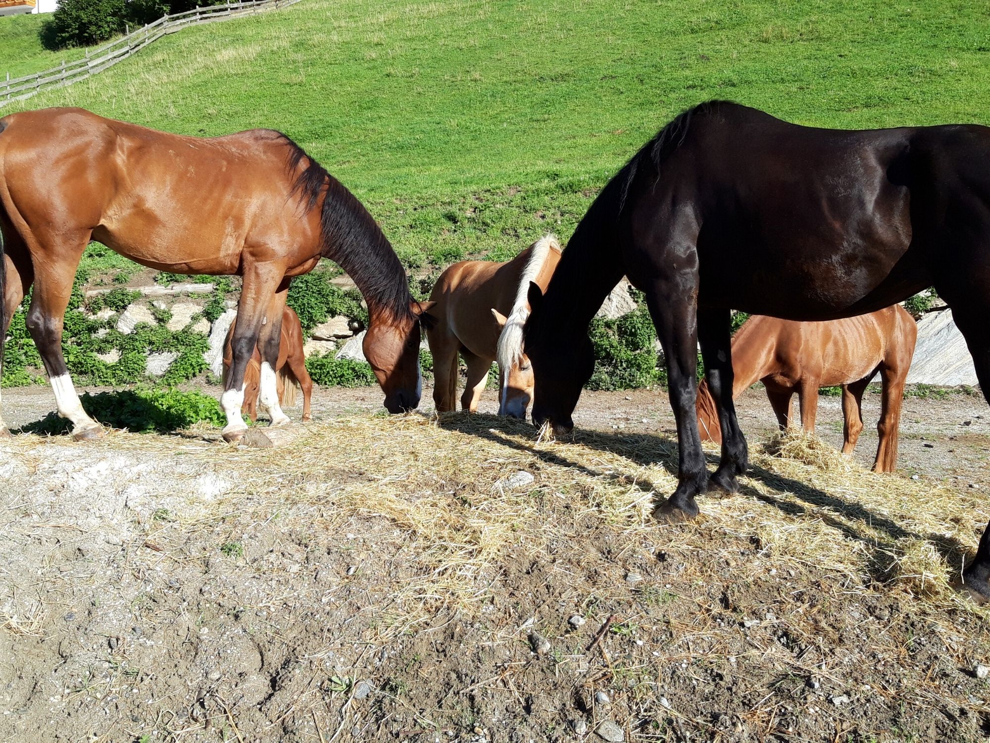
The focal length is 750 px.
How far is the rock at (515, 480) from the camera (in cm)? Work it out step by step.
Edge pixels: (492, 486), (534, 476)
Real size ≈ 26.6 cm
Size in pixels = √((534 − 492)² + (486 − 476)²) = 43 px
Depth = focal length × real size ÷ size in pixels = 750 × 26.6 ÷ 43 = 464.0 cm
